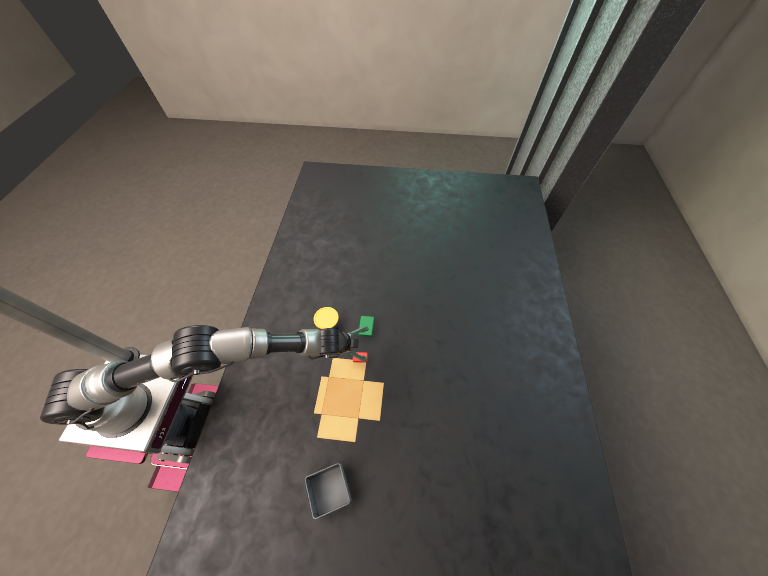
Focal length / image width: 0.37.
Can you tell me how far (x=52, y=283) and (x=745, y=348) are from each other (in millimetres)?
5117

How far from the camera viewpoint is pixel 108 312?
90.33 inches

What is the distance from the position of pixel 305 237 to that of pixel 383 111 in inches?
94.58

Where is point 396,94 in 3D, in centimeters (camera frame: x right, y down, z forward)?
(12.8, -198.3, 317.5)

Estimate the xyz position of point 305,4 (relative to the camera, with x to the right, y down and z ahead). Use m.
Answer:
(-0.669, -2.415, 2.639)

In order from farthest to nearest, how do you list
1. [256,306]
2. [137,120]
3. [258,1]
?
1. [137,120]
2. [258,1]
3. [256,306]

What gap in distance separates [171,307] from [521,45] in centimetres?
362.8

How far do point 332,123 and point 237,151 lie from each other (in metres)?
1.081

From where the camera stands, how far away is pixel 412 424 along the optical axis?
3.751ft

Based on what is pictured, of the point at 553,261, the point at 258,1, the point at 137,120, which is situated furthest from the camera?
the point at 137,120

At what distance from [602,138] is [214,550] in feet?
8.132

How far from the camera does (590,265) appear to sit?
2505 millimetres

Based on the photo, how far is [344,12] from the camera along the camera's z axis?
2657 mm

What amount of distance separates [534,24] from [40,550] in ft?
15.600

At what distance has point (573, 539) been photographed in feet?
3.172

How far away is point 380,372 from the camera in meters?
1.246

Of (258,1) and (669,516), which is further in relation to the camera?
(258,1)

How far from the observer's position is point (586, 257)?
8.360ft

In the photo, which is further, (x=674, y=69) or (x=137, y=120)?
(x=137, y=120)

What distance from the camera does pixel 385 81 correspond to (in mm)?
3082

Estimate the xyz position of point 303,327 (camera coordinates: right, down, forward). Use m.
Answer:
(-0.351, 0.172, 1.351)

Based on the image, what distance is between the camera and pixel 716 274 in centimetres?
244.8

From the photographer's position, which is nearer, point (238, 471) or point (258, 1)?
point (238, 471)
